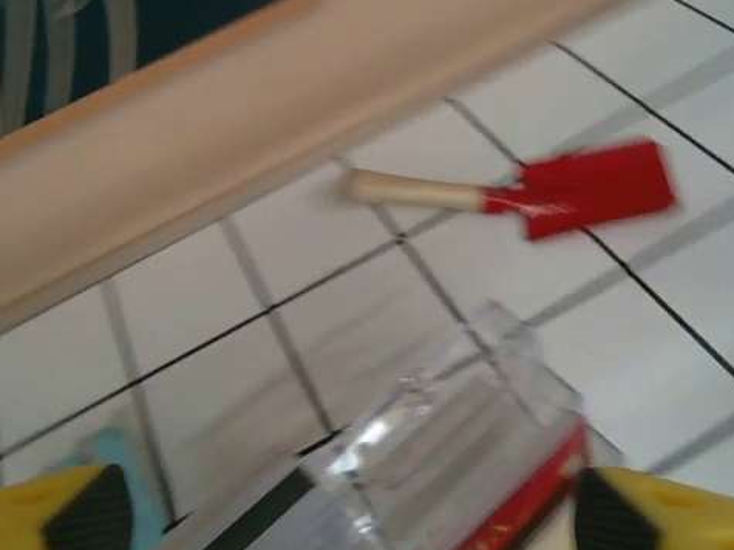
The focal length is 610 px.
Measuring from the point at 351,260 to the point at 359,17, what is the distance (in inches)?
6.96

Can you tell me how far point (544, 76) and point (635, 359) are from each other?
9.54 inches

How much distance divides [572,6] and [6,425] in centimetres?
53.0

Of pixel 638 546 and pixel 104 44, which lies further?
pixel 104 44

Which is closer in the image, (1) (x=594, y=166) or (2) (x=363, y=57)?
(1) (x=594, y=166)

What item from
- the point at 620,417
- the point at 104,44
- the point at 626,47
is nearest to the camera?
the point at 620,417

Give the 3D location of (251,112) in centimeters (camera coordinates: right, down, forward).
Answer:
(-8.6, -12.1, 44.9)

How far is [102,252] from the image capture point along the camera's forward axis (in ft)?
1.52

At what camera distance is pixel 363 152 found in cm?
46.8

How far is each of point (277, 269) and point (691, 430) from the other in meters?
0.26

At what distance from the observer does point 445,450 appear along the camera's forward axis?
0.25m

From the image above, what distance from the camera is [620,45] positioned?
1.564 feet

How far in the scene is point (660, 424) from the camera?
314 millimetres

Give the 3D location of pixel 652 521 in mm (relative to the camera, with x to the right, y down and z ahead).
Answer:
(34, 29, 73)

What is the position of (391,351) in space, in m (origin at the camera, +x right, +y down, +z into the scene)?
(0.015, 0.046, 0.367)

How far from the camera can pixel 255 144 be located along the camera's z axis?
0.47 m

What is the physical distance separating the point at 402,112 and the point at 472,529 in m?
0.34

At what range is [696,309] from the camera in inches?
13.55

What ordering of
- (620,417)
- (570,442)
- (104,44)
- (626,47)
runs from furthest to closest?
(626,47), (104,44), (620,417), (570,442)

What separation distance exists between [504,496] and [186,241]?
1.011 feet

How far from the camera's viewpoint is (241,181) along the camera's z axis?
0.47 m

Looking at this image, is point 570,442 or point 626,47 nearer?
point 570,442

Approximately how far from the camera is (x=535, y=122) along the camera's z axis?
17.66 inches
